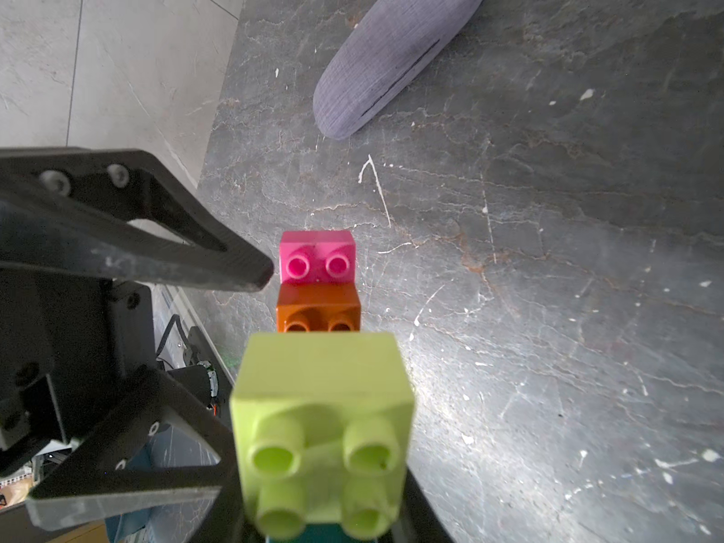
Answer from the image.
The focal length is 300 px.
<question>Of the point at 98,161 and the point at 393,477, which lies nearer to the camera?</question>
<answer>the point at 393,477</answer>
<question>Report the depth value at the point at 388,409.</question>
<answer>2.4 inches</answer>
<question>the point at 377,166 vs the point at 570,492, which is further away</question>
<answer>the point at 377,166</answer>
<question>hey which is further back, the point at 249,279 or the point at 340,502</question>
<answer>the point at 249,279</answer>
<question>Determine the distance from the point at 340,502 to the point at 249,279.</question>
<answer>2.4 inches</answer>
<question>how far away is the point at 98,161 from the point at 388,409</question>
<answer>4.5 inches</answer>
